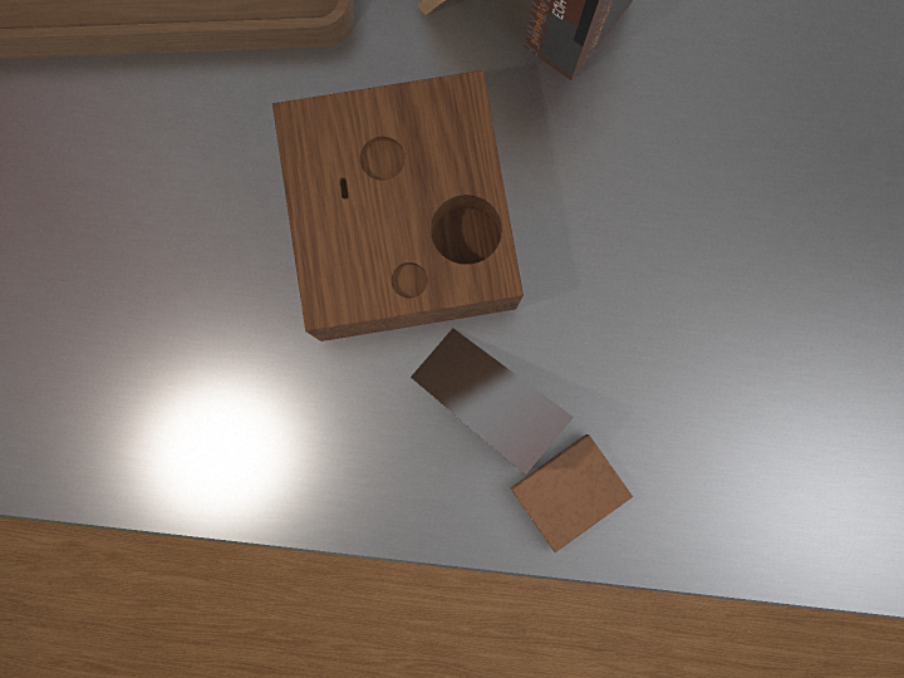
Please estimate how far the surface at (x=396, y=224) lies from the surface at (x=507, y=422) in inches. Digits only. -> 5.3
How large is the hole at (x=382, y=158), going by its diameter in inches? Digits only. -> 1.1
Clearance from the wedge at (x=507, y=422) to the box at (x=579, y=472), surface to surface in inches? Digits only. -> 0.3
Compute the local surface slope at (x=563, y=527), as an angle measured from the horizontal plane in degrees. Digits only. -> 0
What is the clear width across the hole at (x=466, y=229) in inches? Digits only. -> 1.7
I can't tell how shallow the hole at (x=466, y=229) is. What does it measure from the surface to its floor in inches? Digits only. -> 1.1
